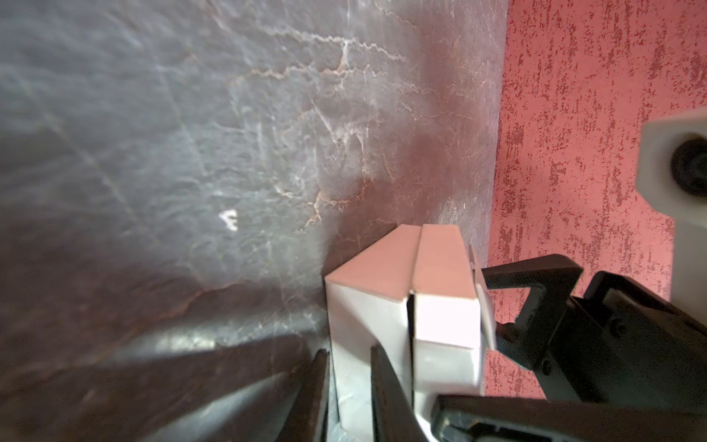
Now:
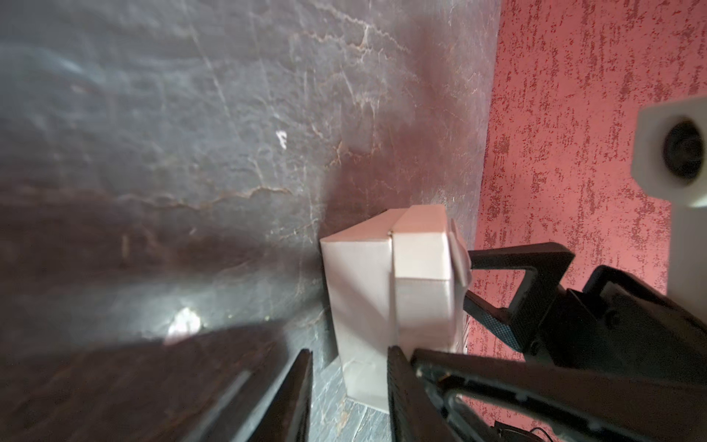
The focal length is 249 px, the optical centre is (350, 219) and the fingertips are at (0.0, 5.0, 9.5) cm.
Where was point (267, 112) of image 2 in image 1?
[202, 194]
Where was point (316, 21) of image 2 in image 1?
[271, 53]
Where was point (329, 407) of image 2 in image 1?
out of view
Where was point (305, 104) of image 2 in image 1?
[263, 164]
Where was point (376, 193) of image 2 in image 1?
[371, 235]
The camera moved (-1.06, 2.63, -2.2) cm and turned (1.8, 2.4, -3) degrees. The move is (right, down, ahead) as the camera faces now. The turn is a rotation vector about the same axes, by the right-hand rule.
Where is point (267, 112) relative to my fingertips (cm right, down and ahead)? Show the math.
Match in image 1: (202, 194)
Lens distortion: small
With the camera's turn undone = (202, 194) rotated by (-1.8, -2.4, 3) degrees = (189, 193)
Disparity in y = 193 − 112 = 81 px
Pixels from centre = 193 − 219 = -26 px
Depth = (focal length × move down − pixels from centre × move ahead) ÷ disparity = (249 × 2.63 − (-26) × (-2.2)) ÷ 81 = (654.87 − 57.2) ÷ 81 = 597.67 ÷ 81 = 7.4 cm
Right of the camera ≈ -2.5 cm
Down from the camera ≈ -3.0 cm
From the fingertips = (right, down, depth) − fingertips = (-2.5, -3.0, 7.4) − (0.0, 5.0, 9.5) = (-2.5, -8.0, -2.1) cm
Would closing now pinch that exact spot? no
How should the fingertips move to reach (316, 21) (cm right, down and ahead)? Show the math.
Match in image 1: (271, 53)
Lens distortion: small
With the camera's turn undone = (271, 53) rotated by (-1.8, -2.4, 3) degrees = (270, 58)
Disparity in x = 270 − 316 = -46 px
Pixels from centre = 270 − 350 = -80 px
Depth = (focal length × move right − pixels from centre × move ahead) ÷ disparity = (249 × (-1.06) − (-80) × (-2.2)) ÷ (-46) = (-263.94 − 176) ÷ (-46) = -439.94 ÷ (-46) = 9.6 cm
Right of the camera ≈ -1.3 cm
Down from the camera ≈ -7.1 cm
From the fingertips = (right, down, depth) − fingertips = (-1.3, -7.1, 9.6) − (0.0, 5.0, 9.5) = (-1.3, -12.1, 0.1) cm
Would closing now pinch that exact spot? no
